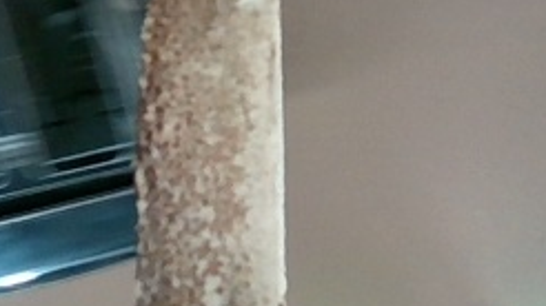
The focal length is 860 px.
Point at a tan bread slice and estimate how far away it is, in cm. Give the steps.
Position in the image: (209, 123)
Opposite edges: (141, 234), (283, 235)
Span in pixels = sqrt((283 - 141)**2 + (235 - 234)**2) = 142 px
Actual span ~ 1.9 cm
Distance = focal length * actual span / span in pixels = 860 * 1.9 / 142 = 11.5 cm
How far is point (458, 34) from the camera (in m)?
0.555
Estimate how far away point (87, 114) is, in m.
0.328
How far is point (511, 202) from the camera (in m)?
0.630
